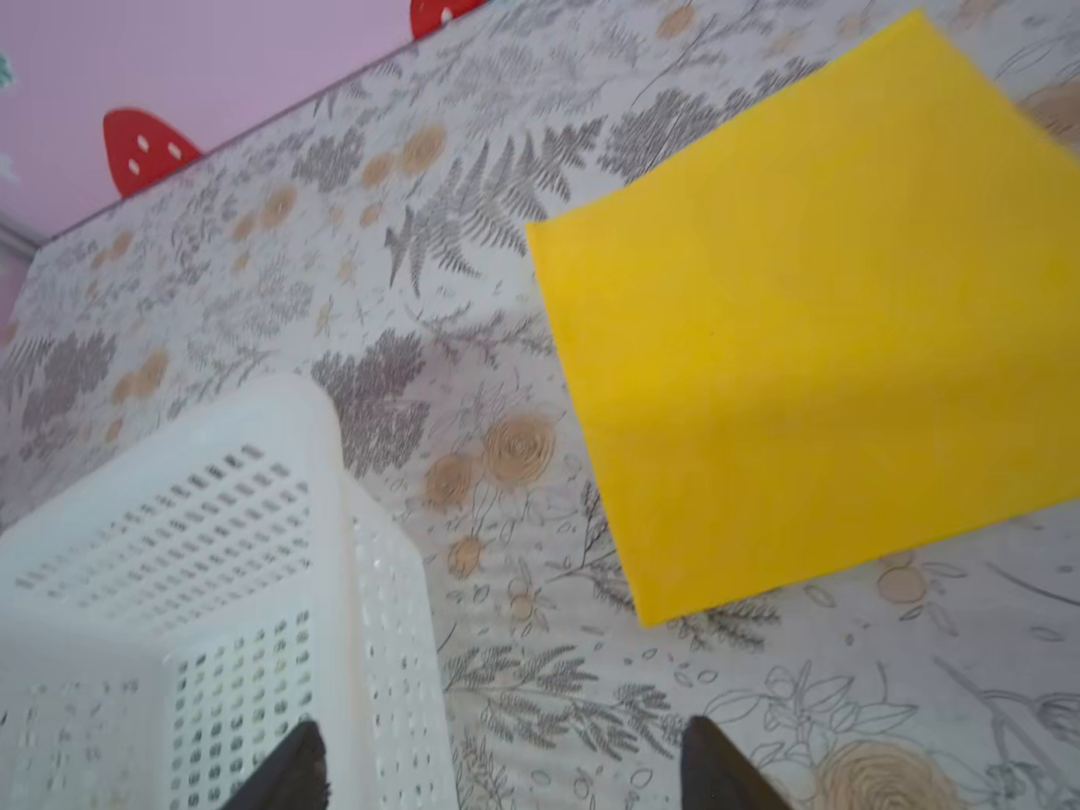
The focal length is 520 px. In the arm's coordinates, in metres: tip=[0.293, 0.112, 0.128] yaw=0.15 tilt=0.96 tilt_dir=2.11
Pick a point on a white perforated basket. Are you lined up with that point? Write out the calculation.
White perforated basket: at (203, 599)
Spot straight below the gripper: (654, 717)
Gap right in the picture: about -0.233 m
Gap up in the picture: about 0.051 m
Picture right, in the arm's axes = (cos(yaw), sin(yaw)) = (cos(0.15), sin(0.15)) = (0.989, 0.149)
Picture up, in the arm's axes = (-sin(yaw), cos(yaw)) = (-0.149, 0.989)
Move = gap right * picture right + gap up * picture up = -0.233 * (0.989, 0.149) + 0.051 * (-0.149, 0.989) = (-0.238, 0.016) m
Target = tip + move = (0.293, 0.112) + (-0.238, 0.016) = (0.055, 0.128) m
Length of the move = sqrt((-0.238)^2 + 0.016^2) = 0.239 m
Lined up (within 0.02 m)? 0.239 >= 0.02, so no
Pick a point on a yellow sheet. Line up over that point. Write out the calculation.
Yellow sheet: at (887, 335)
Spot straight below the gripper: (654, 717)
Gap right in the picture: about 0.102 m
Gap up in the picture: about 0.125 m
Picture right, in the arm's axes = (cos(yaw), sin(yaw)) = (cos(0.15), sin(0.15)) = (0.989, 0.149)
Picture up, in the arm's axes = (-sin(yaw), cos(yaw)) = (-0.149, 0.989)
Move = gap right * picture right + gap up * picture up = 0.102 * (0.989, 0.149) + 0.125 * (-0.149, 0.989) = (0.082, 0.139) m
Target = tip + move = (0.293, 0.112) + (0.082, 0.139) = (0.375, 0.251) m
Length of the move = sqrt(0.082^2 + 0.139^2) = 0.161 m
Lined up before moving (within 0.02 m)? 0.161 >= 0.02, so no
